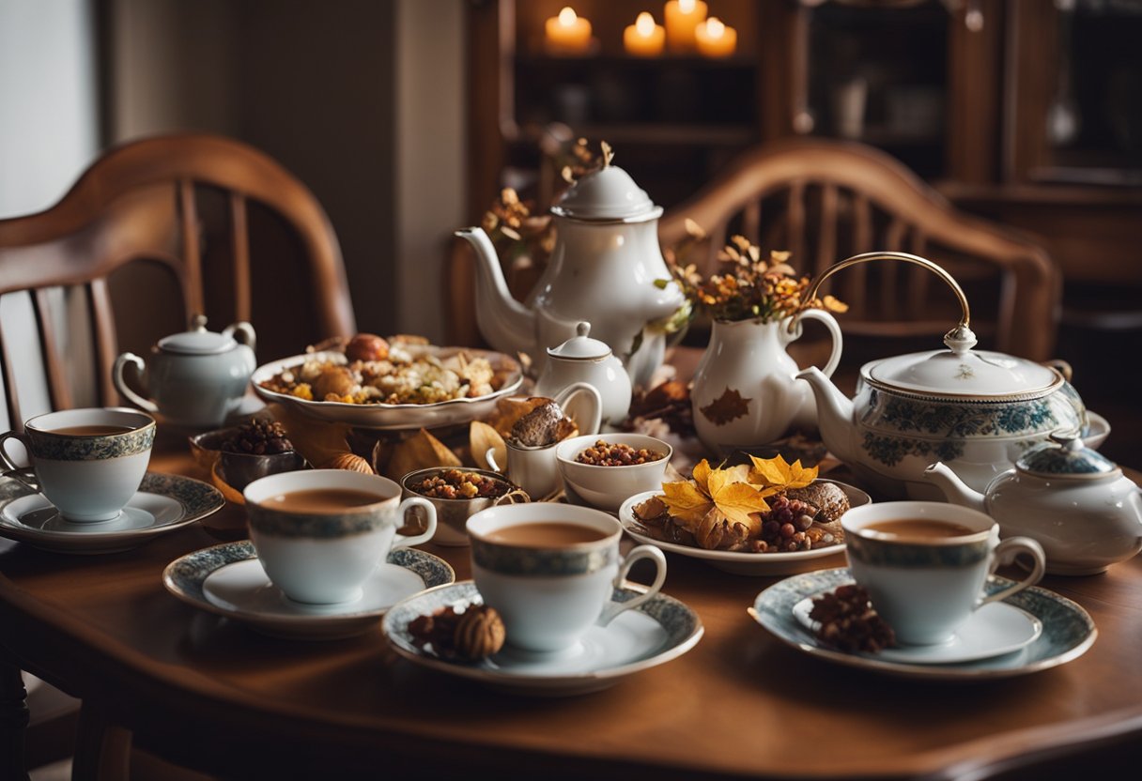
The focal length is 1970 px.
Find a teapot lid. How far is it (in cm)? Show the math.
Pixel: (964, 371)
Opposite edges: (861, 369), (1062, 378)
Apparent size = sqrt((1062 - 861)^2 + (378 - 369)^2) = 201 px
Physical size ≈ 13.1 cm
Depth = focal length * physical size / apparent size = 1970 * 13.1 / 201 = 128.4 cm
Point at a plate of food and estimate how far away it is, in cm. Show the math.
Pixel: (390, 384)
Opposite edges: (253, 384), (522, 381)
Apparent size = sqrt((522 - 253)^2 + (384 - 381)^2) = 269 px
Physical size ≈ 19.3 cm
Depth = focal length * physical size / apparent size = 1970 * 19.3 / 269 = 141.3 cm
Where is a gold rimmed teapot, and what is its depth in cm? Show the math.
Pixel: (940, 405)
Opposite edges: (817, 403), (1084, 410)
Apparent size = sqrt((1084 - 817)^2 + (410 - 403)^2) = 267 px
Physical size ≈ 17.4 cm
Depth = focal length * physical size / apparent size = 1970 * 17.4 / 267 = 128.4 cm
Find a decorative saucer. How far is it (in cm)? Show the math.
Pixel: (920, 665)
Opposite edges: (749, 613), (1092, 640)
Apparent size = sqrt((1092 - 749)^2 + (640 - 613)^2) = 344 px
Physical size ≈ 19.0 cm
Depth = focal length * physical size / apparent size = 1970 * 19.0 / 344 = 108.8 cm
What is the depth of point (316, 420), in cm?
138.1
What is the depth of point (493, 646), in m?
1.04
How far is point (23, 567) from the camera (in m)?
1.21
